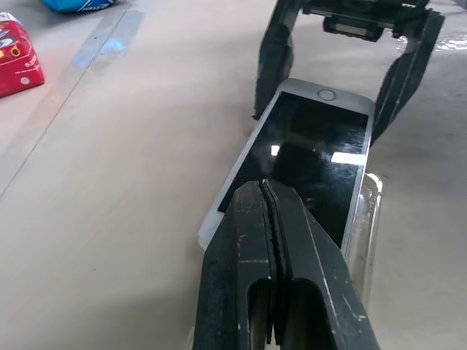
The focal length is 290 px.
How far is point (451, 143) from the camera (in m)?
0.159
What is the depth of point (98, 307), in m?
0.112
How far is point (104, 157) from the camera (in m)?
0.173
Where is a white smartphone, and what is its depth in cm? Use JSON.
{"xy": [309, 142], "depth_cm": 14.3}
